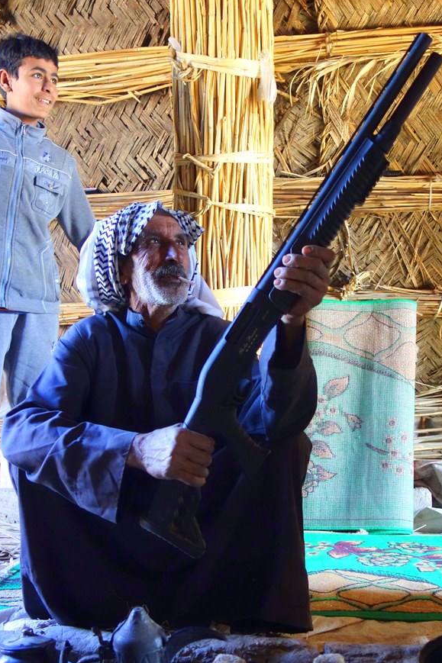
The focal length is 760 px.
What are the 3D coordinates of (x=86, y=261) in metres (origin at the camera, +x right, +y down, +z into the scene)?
(-0.44, -0.23, 2.54)

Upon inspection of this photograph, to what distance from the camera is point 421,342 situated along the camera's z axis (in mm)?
3926

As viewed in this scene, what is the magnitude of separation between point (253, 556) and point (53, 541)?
530 mm

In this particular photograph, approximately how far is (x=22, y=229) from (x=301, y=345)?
1.59 m

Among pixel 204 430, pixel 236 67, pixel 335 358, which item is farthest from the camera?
pixel 335 358

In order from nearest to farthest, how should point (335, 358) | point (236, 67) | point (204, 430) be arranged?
point (204, 430), point (236, 67), point (335, 358)

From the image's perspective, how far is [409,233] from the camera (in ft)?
12.9

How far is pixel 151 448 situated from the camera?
176cm

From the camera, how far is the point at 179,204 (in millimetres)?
2973

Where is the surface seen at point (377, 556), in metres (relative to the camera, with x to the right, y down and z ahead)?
(0.58, 0.84, 2.79)

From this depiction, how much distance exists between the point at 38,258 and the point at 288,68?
1661mm

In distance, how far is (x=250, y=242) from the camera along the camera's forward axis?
9.83 ft

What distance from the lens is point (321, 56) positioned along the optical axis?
12.7 feet

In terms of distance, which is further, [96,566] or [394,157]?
[394,157]

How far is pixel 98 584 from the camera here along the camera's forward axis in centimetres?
199

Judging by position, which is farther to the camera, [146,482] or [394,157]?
[394,157]

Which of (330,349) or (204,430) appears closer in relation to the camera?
(204,430)

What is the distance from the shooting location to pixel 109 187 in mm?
3879

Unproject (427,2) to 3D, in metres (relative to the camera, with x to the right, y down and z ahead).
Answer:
(1.01, -1.59, 3.86)

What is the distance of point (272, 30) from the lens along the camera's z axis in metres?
3.08

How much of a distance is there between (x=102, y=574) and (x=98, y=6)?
294 centimetres

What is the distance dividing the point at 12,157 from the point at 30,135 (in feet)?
0.44

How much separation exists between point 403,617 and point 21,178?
2161 millimetres
